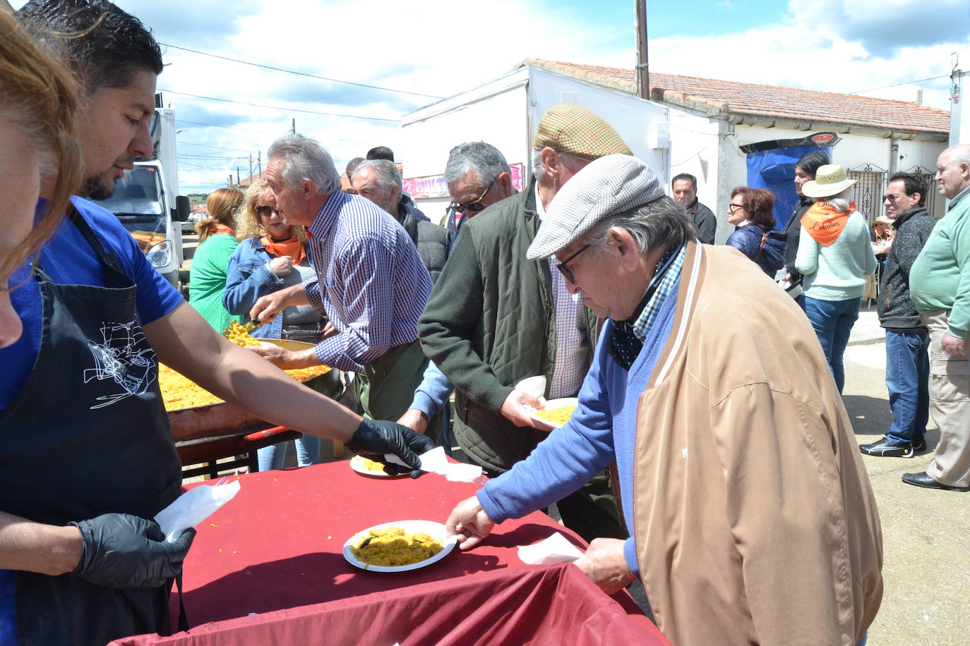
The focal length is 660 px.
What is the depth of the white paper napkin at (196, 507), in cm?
134.2
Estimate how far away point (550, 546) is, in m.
1.572
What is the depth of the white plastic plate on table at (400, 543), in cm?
174.3
